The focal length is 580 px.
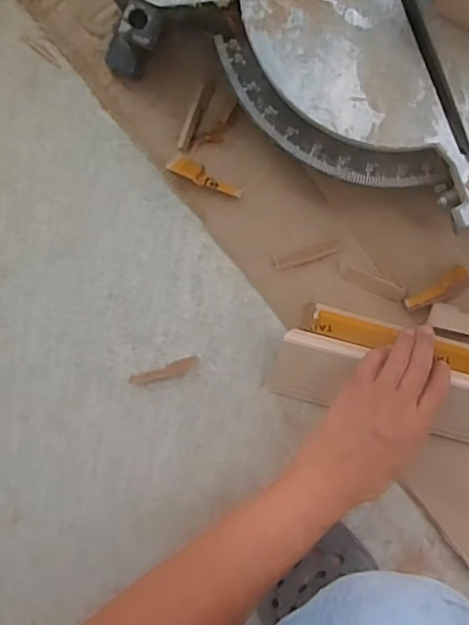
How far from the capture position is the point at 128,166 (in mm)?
591

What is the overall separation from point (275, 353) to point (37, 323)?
0.781ft

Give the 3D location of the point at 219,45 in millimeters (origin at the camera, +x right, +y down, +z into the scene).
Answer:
(-8, -229, 508)

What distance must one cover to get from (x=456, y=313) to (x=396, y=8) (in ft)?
0.908

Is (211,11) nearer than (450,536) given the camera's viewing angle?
Yes

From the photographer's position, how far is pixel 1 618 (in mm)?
667

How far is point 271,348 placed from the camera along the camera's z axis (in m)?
0.590

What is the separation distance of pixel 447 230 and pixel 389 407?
18.0 cm

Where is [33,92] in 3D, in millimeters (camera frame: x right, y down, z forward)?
(-181, -207, 591)

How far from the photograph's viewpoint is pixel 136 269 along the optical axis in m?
0.606

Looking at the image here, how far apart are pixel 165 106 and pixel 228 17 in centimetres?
10.8

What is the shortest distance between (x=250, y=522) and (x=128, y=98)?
1.312ft

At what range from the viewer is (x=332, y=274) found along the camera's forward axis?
565 mm

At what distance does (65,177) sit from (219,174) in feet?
0.493

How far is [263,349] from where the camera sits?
59.2 centimetres

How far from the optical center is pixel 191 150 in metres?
0.570

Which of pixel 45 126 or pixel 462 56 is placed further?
pixel 45 126

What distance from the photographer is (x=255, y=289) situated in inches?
22.95

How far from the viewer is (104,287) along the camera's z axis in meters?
0.612

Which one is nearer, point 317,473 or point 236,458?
point 317,473

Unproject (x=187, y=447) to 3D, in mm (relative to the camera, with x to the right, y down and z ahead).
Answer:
(-42, 139, 621)
